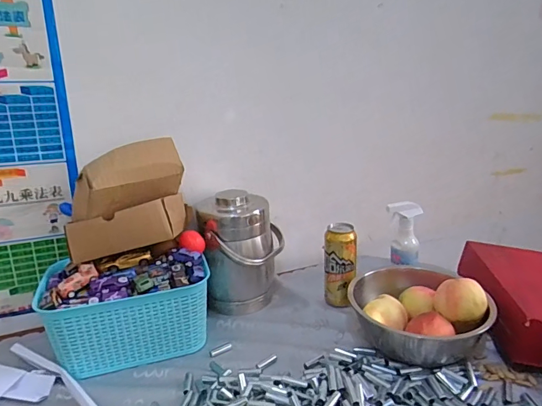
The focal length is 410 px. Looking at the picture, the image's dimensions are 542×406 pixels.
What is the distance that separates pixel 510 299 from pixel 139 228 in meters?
0.63

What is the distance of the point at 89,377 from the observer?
679 millimetres

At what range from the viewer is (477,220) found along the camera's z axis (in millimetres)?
1329

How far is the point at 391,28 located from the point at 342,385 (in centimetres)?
78.9

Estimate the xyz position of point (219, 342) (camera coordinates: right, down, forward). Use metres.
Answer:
(-0.095, 0.258, 0.760)

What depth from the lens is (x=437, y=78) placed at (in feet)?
3.72

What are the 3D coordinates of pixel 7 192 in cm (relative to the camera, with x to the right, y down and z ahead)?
(-48.5, -1.9, 75.9)

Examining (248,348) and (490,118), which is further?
(490,118)

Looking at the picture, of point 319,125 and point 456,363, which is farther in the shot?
point 319,125

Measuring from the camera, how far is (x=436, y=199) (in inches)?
49.54

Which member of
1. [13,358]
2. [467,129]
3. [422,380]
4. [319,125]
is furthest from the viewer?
[467,129]

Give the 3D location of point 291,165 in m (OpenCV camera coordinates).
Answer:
(0.051, -0.092, 1.019)

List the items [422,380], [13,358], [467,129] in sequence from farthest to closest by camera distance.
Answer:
[467,129], [13,358], [422,380]

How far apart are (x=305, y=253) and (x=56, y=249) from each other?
1.844 ft

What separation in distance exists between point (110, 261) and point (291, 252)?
44.4 cm

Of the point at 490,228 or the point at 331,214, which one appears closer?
the point at 331,214

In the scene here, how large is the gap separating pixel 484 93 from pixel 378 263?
0.65 metres

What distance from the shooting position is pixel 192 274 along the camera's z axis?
2.377ft

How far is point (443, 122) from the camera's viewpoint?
1.17 m

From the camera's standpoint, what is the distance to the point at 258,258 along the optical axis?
2.786 ft

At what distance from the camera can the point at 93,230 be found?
690mm

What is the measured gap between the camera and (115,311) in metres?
0.66

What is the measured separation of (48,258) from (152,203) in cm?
28.9
